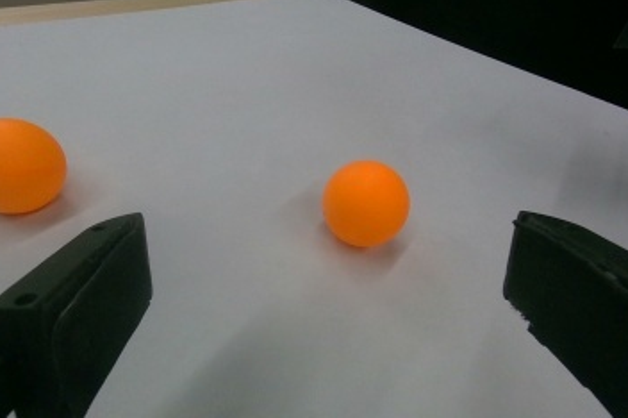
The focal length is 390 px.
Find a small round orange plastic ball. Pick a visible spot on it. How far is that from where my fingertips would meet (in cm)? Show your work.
Where the fingertips would meet: at (320, 229), depth ≈ 11.4 cm
Small round orange plastic ball: at (8, 159), depth ≈ 14.9 cm
Forward = object depth - fingertip depth = 14.9 - 11.4 = 3.5 cm
Right of the fingertips ≈ -11.8 cm
Down from the fingertips ≈ -2.5 cm
Straight-line distance = √(forward² + right² + down²) = √(3.5² + (-11.8)² + (-2.5)²) = 12.6 cm
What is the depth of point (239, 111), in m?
0.263
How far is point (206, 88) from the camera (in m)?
0.280
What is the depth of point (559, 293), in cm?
6.8
